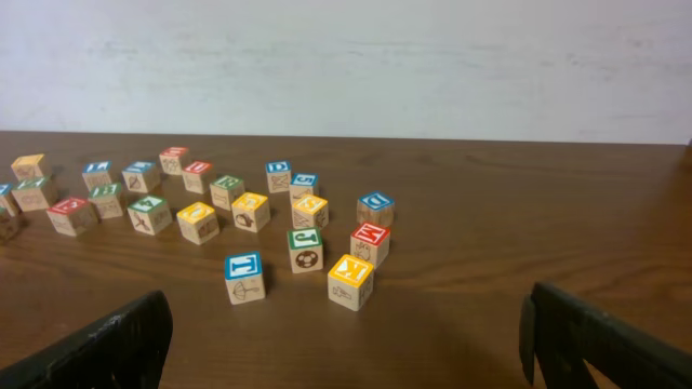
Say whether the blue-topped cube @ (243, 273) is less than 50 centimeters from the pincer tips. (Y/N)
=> Y
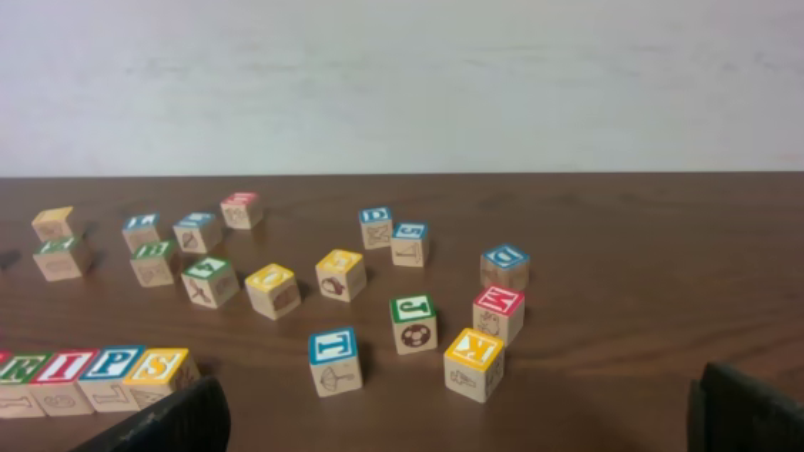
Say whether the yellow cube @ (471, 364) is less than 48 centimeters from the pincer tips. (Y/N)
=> Y
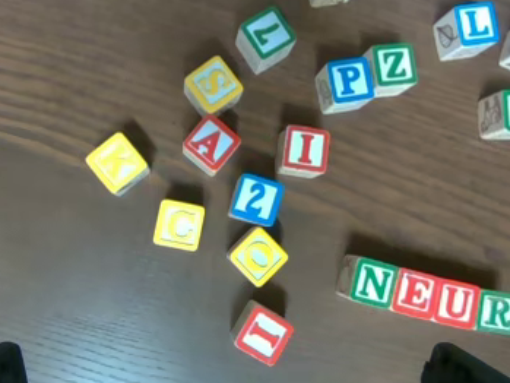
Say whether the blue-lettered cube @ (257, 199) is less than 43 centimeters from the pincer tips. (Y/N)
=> Y
